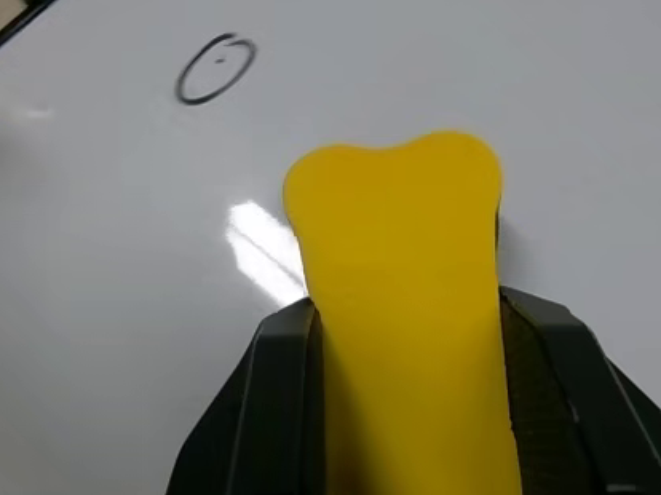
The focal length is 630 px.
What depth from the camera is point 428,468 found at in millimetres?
87

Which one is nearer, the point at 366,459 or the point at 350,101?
the point at 366,459

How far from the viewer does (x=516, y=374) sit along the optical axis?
0.086m

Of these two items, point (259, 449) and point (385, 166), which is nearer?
point (259, 449)

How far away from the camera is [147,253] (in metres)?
0.134

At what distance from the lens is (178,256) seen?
13.2 centimetres

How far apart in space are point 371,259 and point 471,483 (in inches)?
1.41

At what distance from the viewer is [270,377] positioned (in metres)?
0.075

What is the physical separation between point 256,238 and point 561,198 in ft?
0.201

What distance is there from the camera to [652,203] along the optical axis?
0.117 m

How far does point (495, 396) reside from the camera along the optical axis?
0.088 meters

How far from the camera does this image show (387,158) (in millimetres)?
106

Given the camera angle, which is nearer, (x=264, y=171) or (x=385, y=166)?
(x=385, y=166)

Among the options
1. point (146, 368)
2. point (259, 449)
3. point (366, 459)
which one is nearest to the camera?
point (259, 449)

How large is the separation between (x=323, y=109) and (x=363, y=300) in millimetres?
60

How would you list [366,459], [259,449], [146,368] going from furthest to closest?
[146,368] > [366,459] > [259,449]

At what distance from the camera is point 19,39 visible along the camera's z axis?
17.1 centimetres

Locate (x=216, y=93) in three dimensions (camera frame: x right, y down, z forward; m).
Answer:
(-0.027, -0.036, 0.149)

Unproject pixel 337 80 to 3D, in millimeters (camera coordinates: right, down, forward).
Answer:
(2, -38, 144)

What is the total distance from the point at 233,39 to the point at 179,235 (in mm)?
54

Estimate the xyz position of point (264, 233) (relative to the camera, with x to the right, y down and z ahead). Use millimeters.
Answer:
(-14, -3, 131)

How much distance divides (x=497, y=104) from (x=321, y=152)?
0.152ft
